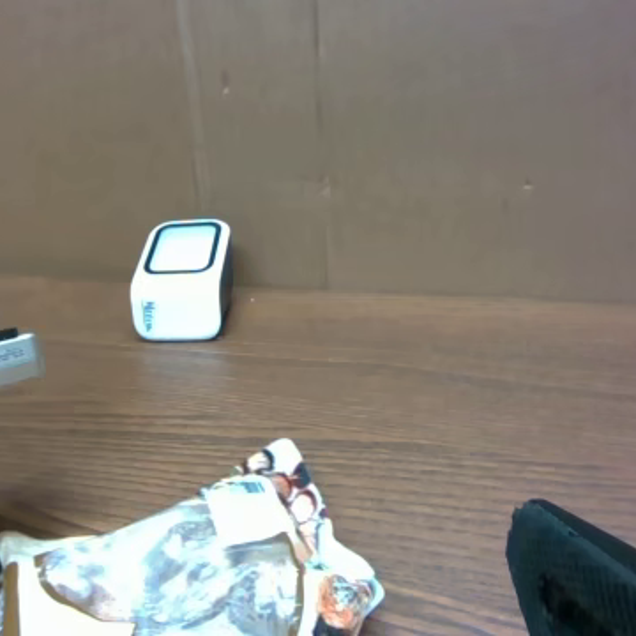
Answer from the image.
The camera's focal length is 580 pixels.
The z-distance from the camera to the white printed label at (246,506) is 313 millimeters.
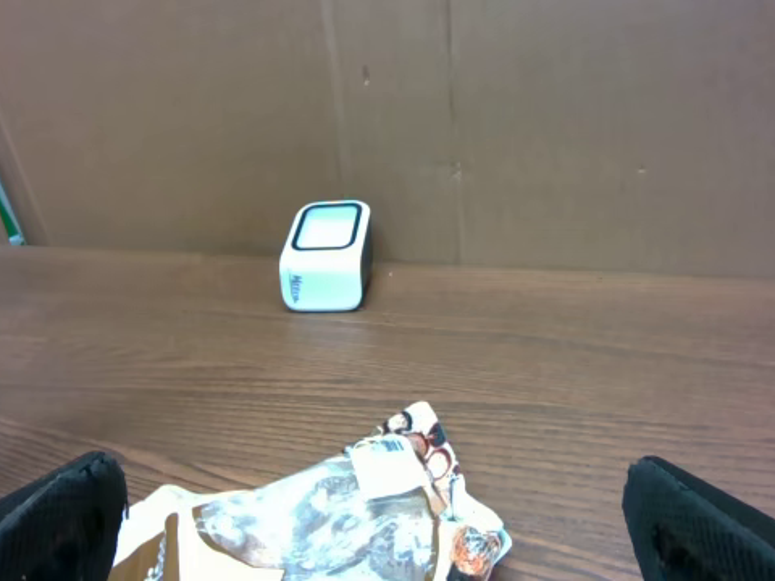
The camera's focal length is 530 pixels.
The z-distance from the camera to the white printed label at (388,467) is 309 millimeters.
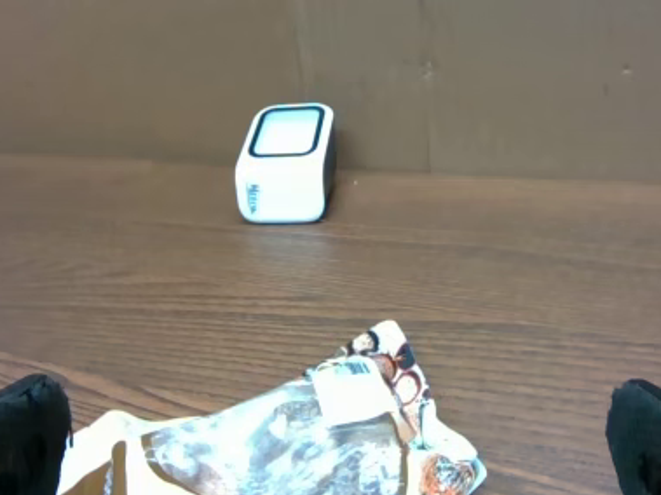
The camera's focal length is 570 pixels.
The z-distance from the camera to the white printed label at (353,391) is 309 millimeters.
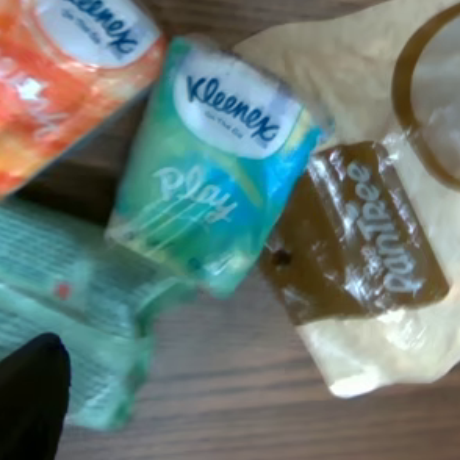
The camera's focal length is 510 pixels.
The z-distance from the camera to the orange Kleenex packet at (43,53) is 149 millimeters.
